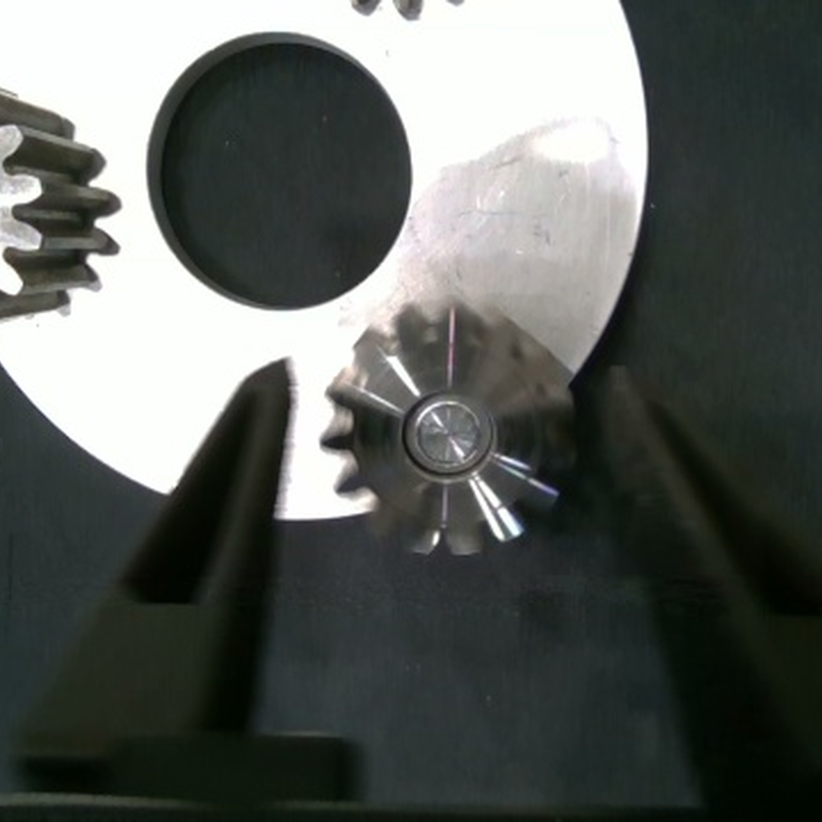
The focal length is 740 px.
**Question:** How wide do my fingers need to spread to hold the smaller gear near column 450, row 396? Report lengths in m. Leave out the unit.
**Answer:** 0.04

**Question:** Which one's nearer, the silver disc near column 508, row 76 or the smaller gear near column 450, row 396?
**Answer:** smaller gear

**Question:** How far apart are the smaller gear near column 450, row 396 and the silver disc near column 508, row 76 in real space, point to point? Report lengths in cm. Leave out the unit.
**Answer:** 7

